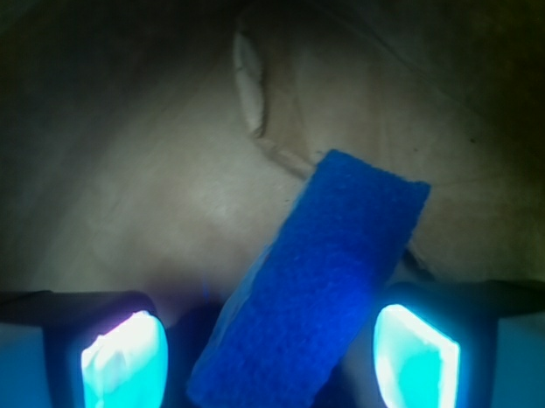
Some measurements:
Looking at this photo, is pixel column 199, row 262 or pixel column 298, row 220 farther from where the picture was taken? pixel column 199, row 262
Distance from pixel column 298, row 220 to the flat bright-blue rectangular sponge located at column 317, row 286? 0.016 m
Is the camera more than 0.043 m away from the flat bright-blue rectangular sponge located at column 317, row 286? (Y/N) Y
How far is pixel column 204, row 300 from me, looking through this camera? 0.094 m
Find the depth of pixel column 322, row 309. 0.065 m
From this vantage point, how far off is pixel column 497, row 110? 0.094 m
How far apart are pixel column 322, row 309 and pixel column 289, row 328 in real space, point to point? 0.009 m
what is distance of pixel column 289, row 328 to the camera 0.064 m
